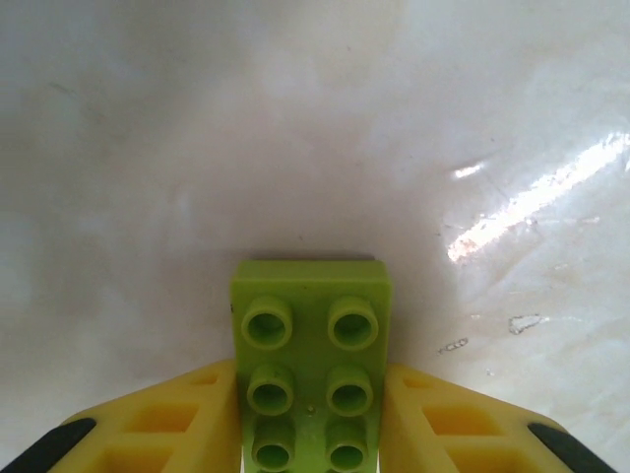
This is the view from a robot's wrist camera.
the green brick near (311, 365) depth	8cm
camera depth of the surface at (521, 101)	7cm
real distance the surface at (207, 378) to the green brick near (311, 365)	2cm
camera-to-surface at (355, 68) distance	7cm
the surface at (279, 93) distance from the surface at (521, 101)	5cm
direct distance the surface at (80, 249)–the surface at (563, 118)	11cm
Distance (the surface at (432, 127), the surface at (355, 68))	2cm
